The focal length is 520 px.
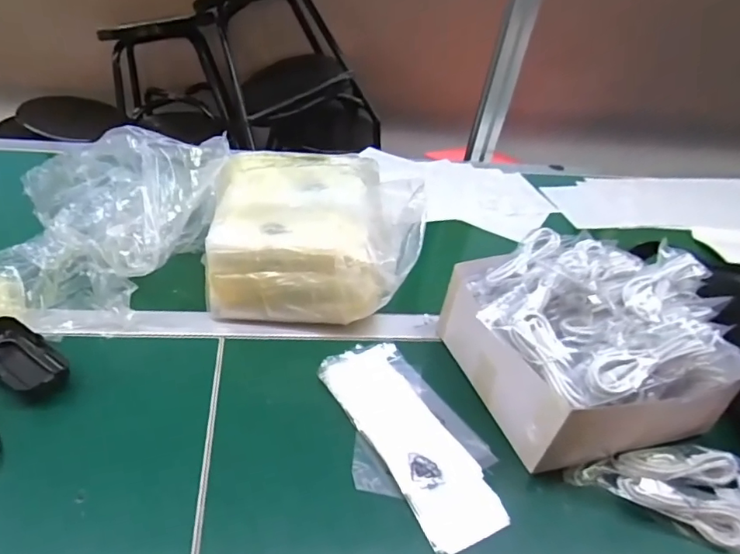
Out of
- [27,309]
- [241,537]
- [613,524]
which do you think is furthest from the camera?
[27,309]

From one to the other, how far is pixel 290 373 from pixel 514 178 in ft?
2.015

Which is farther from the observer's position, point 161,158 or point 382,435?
point 161,158

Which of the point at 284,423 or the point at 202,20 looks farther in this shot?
the point at 202,20

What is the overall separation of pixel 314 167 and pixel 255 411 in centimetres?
30.0

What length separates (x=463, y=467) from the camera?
45.7 centimetres

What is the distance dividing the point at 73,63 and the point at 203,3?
104.7cm

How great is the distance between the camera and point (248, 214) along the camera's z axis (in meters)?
0.560

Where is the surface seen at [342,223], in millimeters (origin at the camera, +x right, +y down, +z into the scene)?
(-30, -54, 546)

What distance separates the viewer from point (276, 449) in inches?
18.13

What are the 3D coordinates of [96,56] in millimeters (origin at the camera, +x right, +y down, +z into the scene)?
(-1115, -894, 2097)

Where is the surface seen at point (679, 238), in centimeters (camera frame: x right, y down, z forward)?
(48.2, -5.6, 87.9)

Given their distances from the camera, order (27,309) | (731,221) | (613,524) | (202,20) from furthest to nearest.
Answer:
(202,20) > (731,221) > (27,309) > (613,524)

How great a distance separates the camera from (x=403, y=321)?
0.626 meters

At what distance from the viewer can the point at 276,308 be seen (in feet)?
1.850

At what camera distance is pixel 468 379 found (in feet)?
1.837

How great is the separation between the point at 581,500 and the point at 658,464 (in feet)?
0.251

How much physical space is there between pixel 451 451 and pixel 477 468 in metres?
0.026

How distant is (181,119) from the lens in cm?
153.4

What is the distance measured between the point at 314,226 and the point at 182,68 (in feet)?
4.499

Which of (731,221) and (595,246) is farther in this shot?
(731,221)

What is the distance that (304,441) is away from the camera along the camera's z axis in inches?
18.51

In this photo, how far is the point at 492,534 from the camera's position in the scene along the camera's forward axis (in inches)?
16.37
